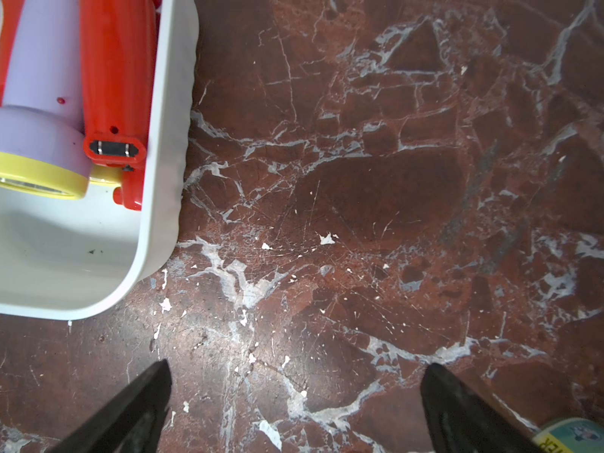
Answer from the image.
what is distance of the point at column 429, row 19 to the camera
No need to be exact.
206 mm
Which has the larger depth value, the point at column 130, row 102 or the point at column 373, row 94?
the point at column 373, row 94
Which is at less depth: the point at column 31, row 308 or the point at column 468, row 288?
the point at column 31, row 308
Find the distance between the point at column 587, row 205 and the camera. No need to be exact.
211 mm
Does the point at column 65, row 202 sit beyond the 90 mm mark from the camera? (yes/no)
yes
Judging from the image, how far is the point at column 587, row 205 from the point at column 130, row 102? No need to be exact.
333 mm
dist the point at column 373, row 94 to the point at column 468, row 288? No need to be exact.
166 mm
